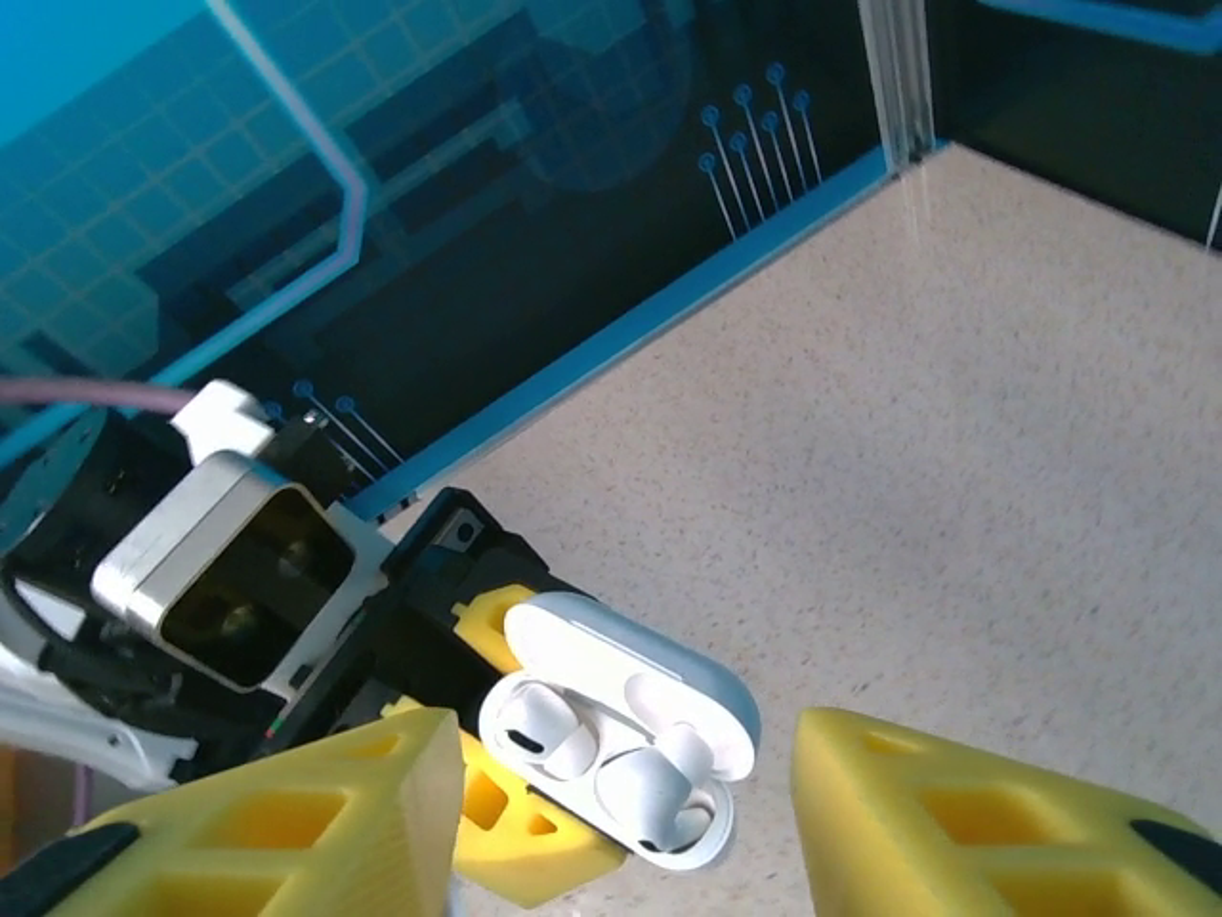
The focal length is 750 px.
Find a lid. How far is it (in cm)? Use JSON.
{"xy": [566, 639], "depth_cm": 15.3}
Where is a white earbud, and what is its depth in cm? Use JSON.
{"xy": [646, 784], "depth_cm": 14.3}
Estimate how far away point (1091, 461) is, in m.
0.495
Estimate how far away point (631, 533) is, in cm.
61.3
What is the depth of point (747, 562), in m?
0.554
